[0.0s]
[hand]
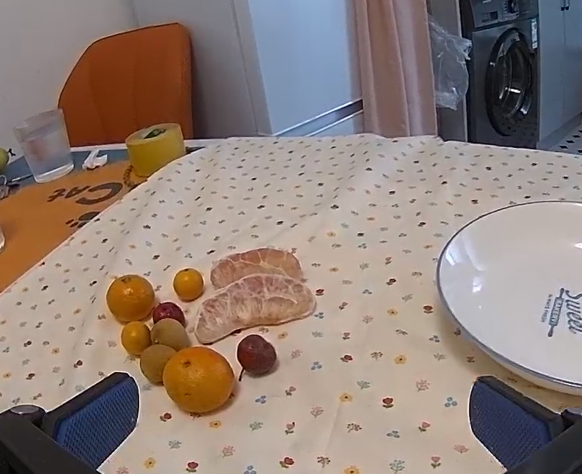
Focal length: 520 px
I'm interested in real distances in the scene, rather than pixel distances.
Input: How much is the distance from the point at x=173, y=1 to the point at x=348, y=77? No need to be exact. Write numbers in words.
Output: fifty centimetres
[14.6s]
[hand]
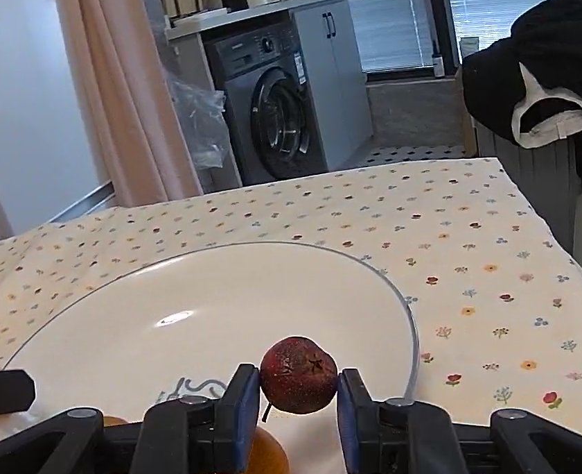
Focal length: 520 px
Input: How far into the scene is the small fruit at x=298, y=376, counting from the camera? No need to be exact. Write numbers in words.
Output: thirteen centimetres
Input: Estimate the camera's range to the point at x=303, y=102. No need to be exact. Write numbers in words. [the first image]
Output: one hundred twenty-three centimetres
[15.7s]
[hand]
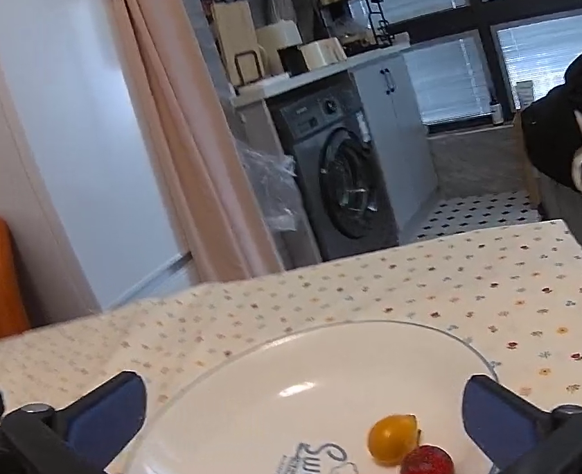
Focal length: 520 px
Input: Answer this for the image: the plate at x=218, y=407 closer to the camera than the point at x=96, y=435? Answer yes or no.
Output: no
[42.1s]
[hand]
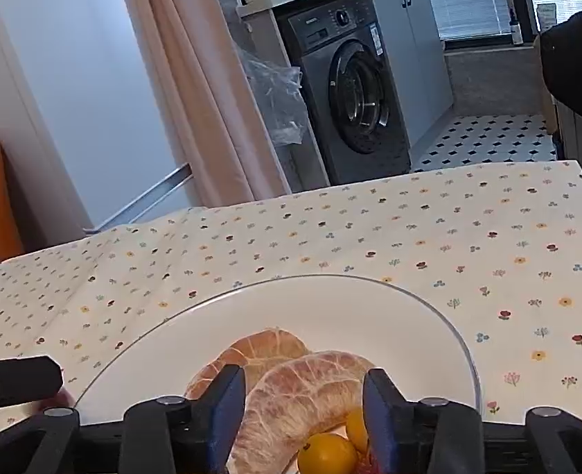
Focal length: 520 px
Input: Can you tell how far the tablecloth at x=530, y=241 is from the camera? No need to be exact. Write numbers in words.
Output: thirty-two centimetres
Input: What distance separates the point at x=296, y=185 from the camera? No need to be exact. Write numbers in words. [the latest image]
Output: one hundred sixty-eight centimetres
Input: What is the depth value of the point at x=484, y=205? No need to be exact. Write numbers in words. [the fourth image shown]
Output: thirty-eight centimetres
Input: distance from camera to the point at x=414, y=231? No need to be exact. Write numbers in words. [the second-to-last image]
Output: two hundred forty-four centimetres
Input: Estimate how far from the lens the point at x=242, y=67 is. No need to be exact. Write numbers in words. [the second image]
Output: one hundred seventy-one centimetres
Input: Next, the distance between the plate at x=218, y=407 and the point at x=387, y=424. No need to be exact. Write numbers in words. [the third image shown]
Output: twelve centimetres
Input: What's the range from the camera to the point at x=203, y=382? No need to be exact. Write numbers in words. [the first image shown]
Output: twenty-nine centimetres
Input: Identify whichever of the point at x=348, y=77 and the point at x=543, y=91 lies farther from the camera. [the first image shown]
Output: the point at x=543, y=91
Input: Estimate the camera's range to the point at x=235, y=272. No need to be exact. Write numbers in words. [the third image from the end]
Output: twenty-nine centimetres
